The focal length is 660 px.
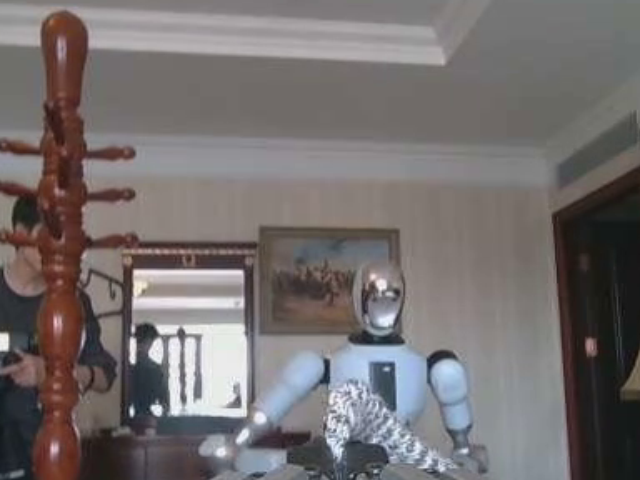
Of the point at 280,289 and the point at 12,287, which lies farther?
the point at 280,289

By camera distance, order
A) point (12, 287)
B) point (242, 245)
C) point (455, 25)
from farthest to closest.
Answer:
point (242, 245), point (455, 25), point (12, 287)

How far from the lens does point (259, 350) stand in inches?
140.38

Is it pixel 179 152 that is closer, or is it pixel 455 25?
pixel 455 25

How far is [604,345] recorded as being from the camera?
12.257 ft

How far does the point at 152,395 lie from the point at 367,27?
6.878 ft

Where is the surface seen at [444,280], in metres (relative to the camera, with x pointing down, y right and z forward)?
(0.244, 0.723, 3.860)

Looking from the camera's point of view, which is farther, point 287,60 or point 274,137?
point 274,137

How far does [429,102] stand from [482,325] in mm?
1317

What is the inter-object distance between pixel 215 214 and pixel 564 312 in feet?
6.874

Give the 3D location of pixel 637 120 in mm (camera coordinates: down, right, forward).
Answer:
(-568, 1531, 3283)

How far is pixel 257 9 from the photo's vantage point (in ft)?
9.216

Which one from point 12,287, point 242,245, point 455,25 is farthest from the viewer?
point 242,245

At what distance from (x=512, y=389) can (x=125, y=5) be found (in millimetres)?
2820

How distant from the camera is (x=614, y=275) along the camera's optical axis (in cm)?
382.4

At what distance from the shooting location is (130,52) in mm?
2850

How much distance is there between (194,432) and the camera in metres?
3.303

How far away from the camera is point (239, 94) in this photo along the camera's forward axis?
129.04 inches

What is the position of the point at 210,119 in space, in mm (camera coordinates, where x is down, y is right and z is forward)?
(-635, -581, 3545)

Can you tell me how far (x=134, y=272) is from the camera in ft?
11.566

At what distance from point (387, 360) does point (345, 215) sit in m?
2.094

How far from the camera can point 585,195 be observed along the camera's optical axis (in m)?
3.676

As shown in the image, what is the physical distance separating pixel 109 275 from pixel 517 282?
234.4cm
